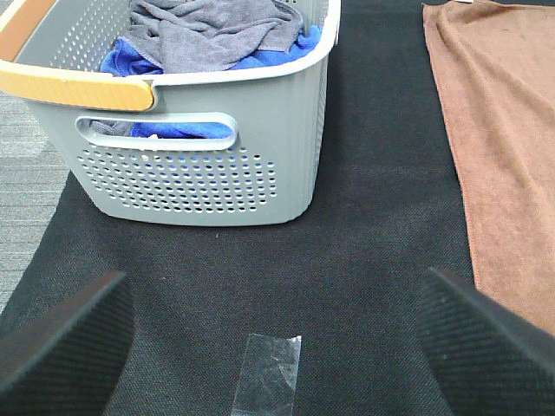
Compute the depth of point column 77, row 318 in camera coordinates. Answer in centimeters. 8.9cm
Could you figure out which of point column 65, row 236 and point column 448, row 112 is farther away? Point column 448, row 112
How much extra depth does point column 314, row 32 have over point column 279, row 221? Answer in centimeters. 13.4cm
